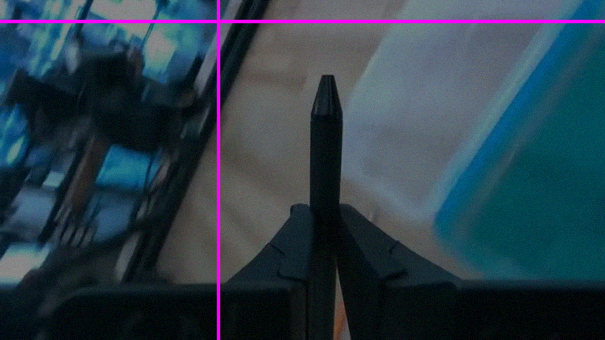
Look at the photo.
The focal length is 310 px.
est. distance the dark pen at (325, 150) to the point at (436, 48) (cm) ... 27.1
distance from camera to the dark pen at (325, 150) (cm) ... 9.1
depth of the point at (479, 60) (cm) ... 26.8
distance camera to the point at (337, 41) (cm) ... 40.6
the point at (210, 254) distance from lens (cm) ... 45.7
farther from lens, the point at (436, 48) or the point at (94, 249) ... point at (94, 249)
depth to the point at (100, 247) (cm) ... 54.8
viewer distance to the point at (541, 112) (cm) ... 22.3
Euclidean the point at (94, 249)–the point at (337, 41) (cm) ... 54.0
